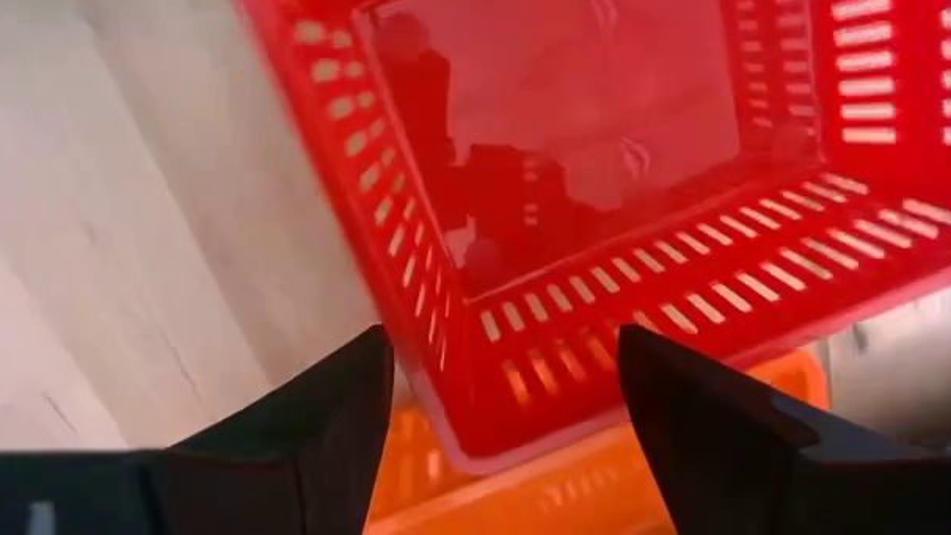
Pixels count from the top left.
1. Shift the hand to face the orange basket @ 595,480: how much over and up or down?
right 0.034 meters, down 0.079 meters
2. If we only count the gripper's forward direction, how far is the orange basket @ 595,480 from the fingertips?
0.042 meters
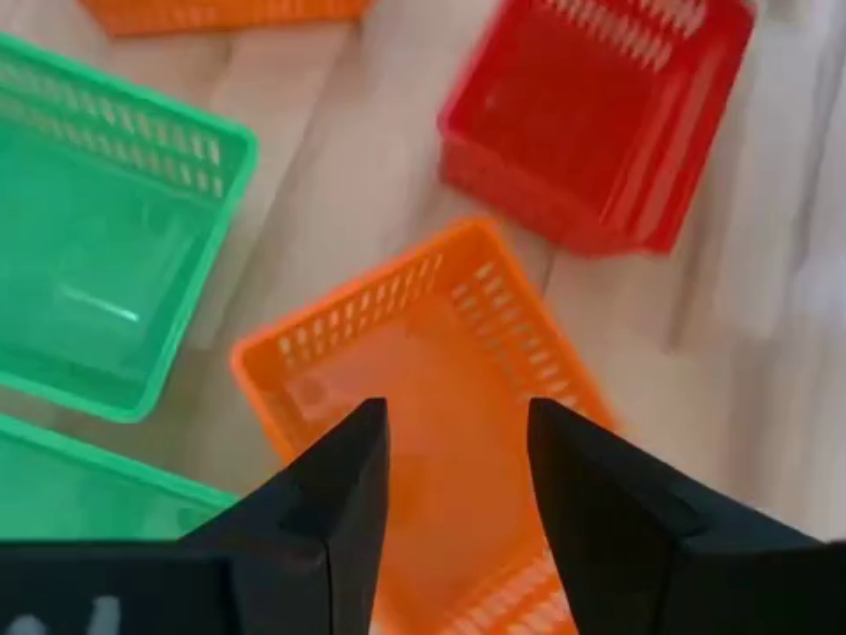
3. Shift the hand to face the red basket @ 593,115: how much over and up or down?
right 0.087 meters, up 0.052 meters
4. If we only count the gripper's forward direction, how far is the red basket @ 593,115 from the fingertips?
0.239 meters
